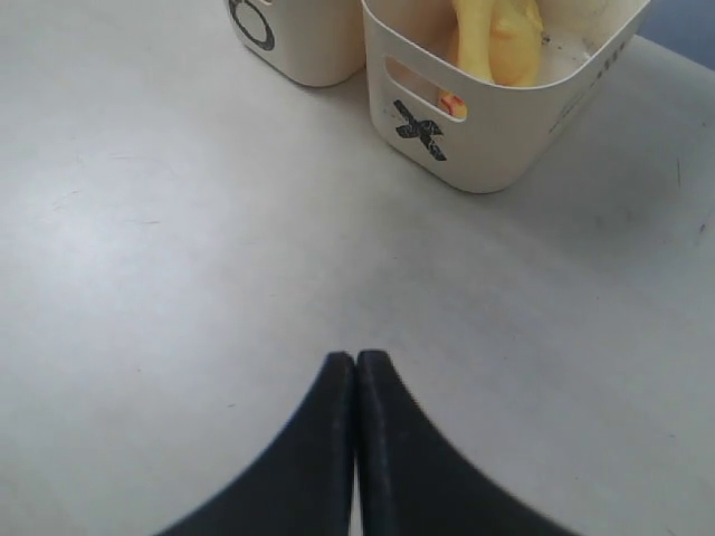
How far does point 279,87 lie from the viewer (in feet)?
1.827

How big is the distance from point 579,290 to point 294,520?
1.395ft

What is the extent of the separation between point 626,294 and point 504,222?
11.0cm

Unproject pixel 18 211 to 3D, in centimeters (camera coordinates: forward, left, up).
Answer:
(49.5, 30.0, 2.9)

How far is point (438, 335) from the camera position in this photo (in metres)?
0.429

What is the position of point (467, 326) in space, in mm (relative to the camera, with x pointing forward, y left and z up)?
(432, -88, -64)

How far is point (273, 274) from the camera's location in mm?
458

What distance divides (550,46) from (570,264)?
0.232 metres

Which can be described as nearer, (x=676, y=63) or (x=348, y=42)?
(x=348, y=42)

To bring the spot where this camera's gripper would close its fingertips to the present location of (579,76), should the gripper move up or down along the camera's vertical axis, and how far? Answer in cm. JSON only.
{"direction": "up", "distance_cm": 14.7}

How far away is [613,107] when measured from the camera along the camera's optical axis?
535mm

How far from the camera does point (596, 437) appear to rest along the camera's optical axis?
39.0 centimetres

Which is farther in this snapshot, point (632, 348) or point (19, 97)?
point (19, 97)

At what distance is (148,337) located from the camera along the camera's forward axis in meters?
0.435

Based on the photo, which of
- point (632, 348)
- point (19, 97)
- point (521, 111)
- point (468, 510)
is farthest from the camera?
point (19, 97)

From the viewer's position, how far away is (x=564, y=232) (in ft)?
1.539

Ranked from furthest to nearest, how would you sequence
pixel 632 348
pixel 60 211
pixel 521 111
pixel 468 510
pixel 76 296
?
pixel 60 211
pixel 76 296
pixel 632 348
pixel 521 111
pixel 468 510

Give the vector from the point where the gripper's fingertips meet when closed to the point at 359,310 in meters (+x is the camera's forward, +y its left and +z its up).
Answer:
(0.320, -0.001, -0.020)

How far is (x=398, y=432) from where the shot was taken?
8.3 centimetres

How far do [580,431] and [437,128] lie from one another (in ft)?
0.806

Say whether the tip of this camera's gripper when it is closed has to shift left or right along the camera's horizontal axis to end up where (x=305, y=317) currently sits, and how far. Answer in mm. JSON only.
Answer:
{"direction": "left", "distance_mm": 42}

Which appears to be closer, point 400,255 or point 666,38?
point 400,255

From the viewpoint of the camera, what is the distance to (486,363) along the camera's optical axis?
41.7cm

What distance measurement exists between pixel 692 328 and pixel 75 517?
1.529 feet

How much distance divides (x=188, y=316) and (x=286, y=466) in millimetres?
390

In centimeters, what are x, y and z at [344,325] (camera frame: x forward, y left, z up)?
(43.5, 0.9, -6.4)

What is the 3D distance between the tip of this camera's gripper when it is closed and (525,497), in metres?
0.309
